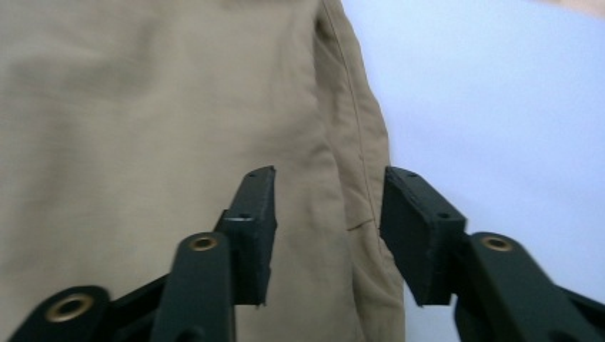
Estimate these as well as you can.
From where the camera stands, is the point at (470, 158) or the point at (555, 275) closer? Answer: point at (555, 275)
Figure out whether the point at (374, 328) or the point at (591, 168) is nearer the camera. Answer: point at (374, 328)
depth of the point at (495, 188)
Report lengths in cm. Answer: 16.5
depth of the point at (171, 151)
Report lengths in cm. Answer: 16.8
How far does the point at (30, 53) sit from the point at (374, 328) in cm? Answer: 24.5
